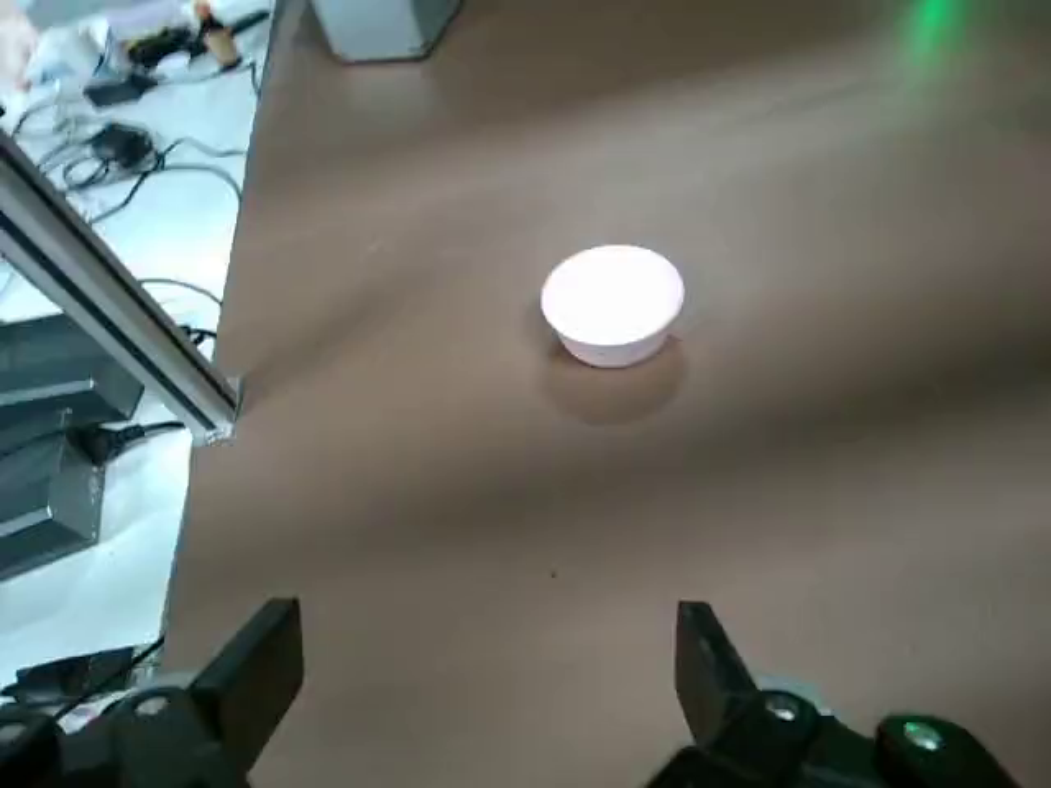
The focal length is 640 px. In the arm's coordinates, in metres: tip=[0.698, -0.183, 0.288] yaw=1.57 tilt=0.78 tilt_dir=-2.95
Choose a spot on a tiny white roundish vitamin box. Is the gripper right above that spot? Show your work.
Tiny white roundish vitamin box: pixel (611, 299)
Going straight down, the gripper lands at: (608, 765)
Gap right in the image ≈ 0.029 m
Gap up in the image ≈ 0.346 m
Image right, in the arm's axes = (cos(yaw), sin(yaw)) = (cos(1.57), sin(1.57)) = (0.001, 1.000)
Image up, in the arm's axes = (-sin(yaw), cos(yaw)) = (-1.000, 0.001)
Move = gap right × image right + gap up × image up = 0.029 × (0.001, 1.000) + 0.346 × (-1.000, 0.001) = (-0.346, 0.029) m
Target = tip + move = (0.698, -0.183) + (-0.346, 0.029) = (0.352, -0.154) m
Length of the move = √((-0.346)² + 0.029²) = 0.347 m
Lined up (within 0.02 m)? 0.347 ≥ 0.02, so no
